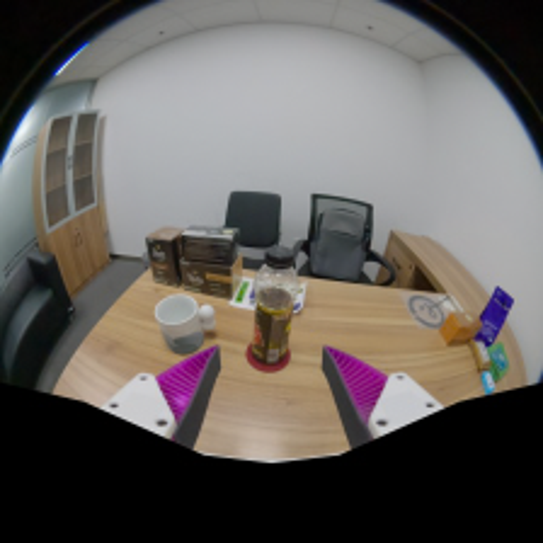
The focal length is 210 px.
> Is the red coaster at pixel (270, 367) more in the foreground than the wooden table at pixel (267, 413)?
no
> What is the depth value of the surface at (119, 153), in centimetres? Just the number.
148
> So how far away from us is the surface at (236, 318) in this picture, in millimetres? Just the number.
496
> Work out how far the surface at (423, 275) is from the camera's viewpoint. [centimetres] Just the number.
98
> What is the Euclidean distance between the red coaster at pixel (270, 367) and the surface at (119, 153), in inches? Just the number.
93
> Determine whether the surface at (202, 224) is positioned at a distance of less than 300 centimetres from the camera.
yes
